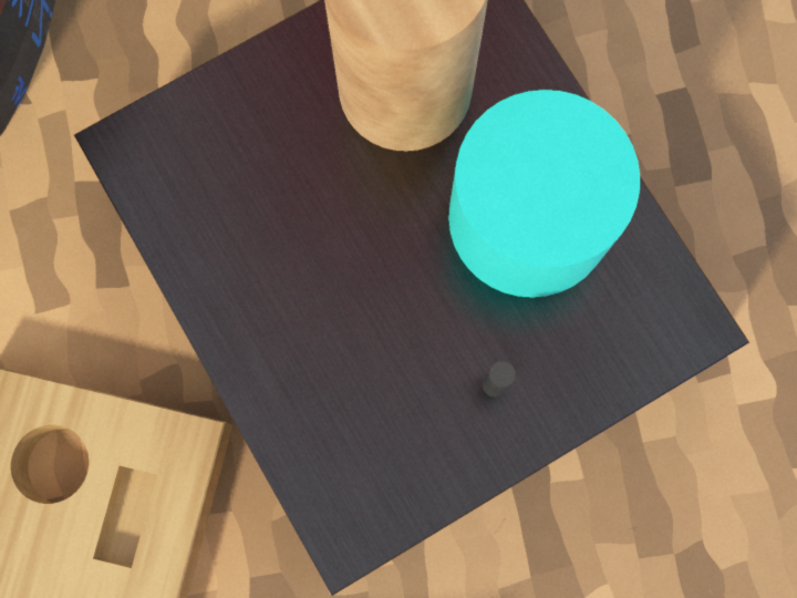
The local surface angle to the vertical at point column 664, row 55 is 90 deg.
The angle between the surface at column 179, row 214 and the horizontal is 0 deg.
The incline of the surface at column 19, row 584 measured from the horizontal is 0 deg.
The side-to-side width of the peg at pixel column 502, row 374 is 0.6 centimeters.
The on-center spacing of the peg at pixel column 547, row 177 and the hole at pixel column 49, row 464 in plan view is 15.4 centimeters.
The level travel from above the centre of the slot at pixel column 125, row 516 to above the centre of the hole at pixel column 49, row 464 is 2.7 centimeters.
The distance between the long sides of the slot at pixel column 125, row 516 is 1.2 centimeters.
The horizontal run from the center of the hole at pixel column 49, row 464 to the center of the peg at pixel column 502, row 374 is 13.0 centimeters.
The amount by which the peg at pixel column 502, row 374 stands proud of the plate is 2.4 centimeters.
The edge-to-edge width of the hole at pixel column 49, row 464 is 2.3 centimeters.
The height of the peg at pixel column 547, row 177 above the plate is 3.8 centimeters.
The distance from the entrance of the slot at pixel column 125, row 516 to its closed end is 0.8 centimeters.
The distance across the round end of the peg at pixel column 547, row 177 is 4.5 centimeters.
